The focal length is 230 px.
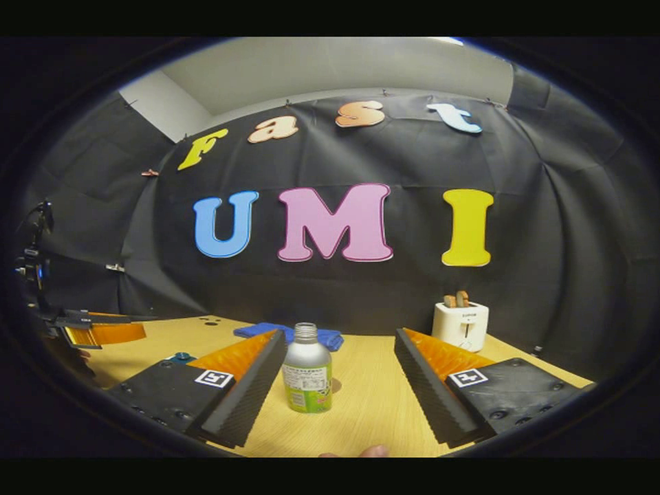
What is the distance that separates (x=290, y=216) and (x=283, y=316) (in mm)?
437

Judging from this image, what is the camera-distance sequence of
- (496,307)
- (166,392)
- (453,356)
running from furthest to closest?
(496,307) > (453,356) > (166,392)

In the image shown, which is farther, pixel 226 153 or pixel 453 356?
pixel 226 153

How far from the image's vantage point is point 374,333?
0.740 m

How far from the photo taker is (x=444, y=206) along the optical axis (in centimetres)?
72.7

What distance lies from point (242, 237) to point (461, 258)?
0.840m

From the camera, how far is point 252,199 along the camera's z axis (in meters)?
0.891

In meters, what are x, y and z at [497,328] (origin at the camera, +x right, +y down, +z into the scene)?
(0.635, 0.329, 0.628)

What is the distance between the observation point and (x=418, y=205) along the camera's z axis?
0.749 m

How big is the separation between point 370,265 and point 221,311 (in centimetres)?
67.3

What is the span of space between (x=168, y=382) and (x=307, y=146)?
98.6 centimetres

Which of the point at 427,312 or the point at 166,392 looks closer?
the point at 166,392

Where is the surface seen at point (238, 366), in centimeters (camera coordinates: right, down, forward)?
(-4.6, 6.5, 9.1)

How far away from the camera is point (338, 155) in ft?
2.755

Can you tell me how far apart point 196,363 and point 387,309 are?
0.727 meters

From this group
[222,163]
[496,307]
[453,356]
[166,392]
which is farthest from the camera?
[222,163]

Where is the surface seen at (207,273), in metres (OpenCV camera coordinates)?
(-0.546, 0.117, 0.903)

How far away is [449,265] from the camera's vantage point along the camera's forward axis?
2.305ft

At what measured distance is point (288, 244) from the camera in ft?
2.754

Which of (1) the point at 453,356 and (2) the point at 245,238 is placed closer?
(1) the point at 453,356

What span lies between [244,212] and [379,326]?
73.4cm

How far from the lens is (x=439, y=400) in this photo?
0.203 feet

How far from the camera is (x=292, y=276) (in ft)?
2.705
